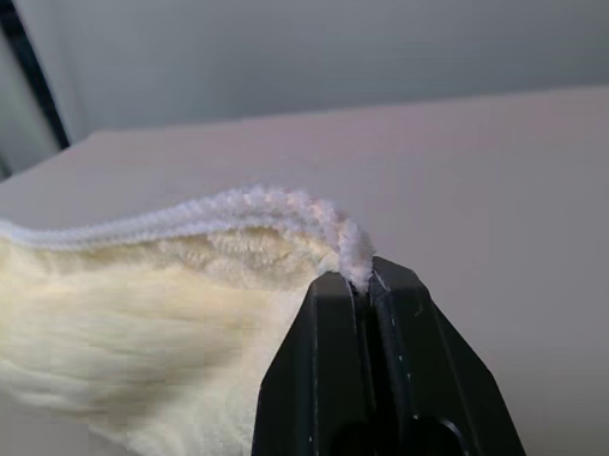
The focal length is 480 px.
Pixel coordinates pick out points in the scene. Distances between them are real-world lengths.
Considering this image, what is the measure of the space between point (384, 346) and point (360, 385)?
1.0 centimetres

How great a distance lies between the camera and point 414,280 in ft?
0.263

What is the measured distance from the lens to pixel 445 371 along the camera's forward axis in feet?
0.207

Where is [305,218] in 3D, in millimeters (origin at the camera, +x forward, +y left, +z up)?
(96, 0, 2)

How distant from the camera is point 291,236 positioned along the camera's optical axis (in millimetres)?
101

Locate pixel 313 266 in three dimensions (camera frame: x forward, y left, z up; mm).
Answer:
(100, -2, -8)

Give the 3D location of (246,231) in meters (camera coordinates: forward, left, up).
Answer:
(0.108, 0.013, -0.001)

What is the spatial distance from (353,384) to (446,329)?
0.70 inches

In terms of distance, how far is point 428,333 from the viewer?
0.068m

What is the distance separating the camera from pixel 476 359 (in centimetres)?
6.6

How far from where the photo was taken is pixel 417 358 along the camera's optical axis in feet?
0.210

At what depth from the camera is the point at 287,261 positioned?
105 millimetres

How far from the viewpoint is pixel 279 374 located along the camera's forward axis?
0.067 meters

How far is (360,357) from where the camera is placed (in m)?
0.066
